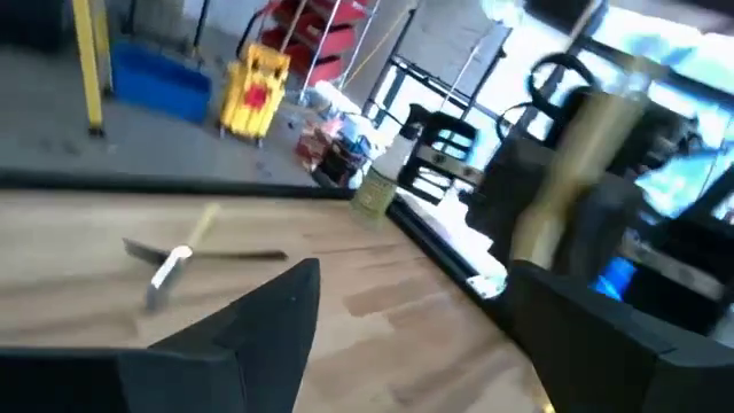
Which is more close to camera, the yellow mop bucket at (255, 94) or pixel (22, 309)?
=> pixel (22, 309)
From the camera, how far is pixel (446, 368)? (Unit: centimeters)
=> 51.9 centimeters
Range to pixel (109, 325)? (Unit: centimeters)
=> 35.0 centimeters
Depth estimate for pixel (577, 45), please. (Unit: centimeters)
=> 289.4 centimeters
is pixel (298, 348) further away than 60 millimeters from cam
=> yes
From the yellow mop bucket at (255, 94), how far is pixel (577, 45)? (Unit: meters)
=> 2.500 meters
